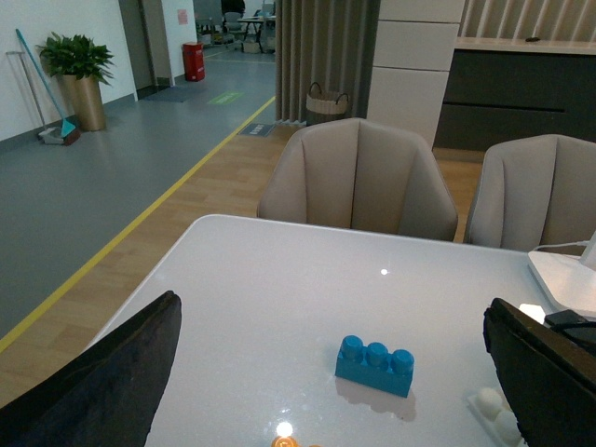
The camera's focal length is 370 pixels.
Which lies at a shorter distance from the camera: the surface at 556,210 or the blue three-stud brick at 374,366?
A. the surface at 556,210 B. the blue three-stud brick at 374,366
B
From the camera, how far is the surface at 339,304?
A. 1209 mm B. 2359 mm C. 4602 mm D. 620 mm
D
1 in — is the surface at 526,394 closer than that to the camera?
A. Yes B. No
B
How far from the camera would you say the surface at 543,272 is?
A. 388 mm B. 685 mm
B
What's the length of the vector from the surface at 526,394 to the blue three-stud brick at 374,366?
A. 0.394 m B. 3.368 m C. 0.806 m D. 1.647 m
A
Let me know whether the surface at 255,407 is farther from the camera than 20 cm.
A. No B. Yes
B
